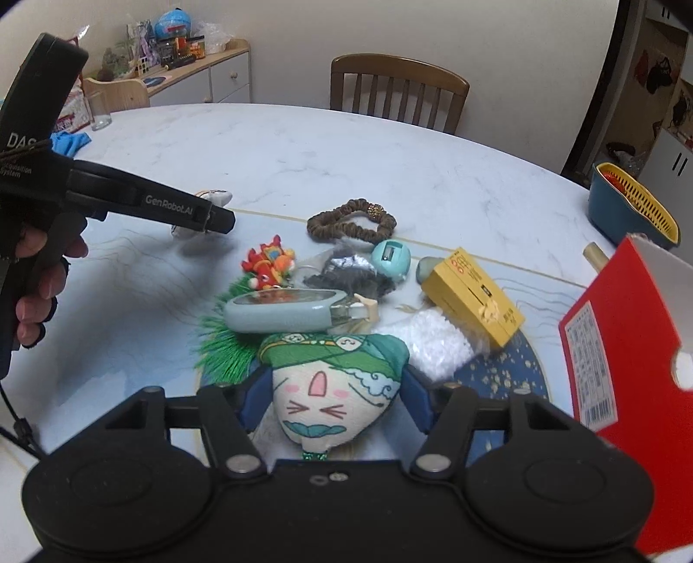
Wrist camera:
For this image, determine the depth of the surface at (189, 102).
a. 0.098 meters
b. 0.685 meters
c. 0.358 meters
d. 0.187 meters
b.
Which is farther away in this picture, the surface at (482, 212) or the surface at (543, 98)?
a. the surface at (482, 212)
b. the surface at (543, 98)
b.
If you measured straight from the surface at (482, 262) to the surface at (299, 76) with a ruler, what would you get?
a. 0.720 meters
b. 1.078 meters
b.
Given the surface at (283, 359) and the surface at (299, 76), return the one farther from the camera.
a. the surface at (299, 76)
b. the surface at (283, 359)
a.
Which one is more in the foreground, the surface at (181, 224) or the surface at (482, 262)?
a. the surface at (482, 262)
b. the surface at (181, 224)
b.
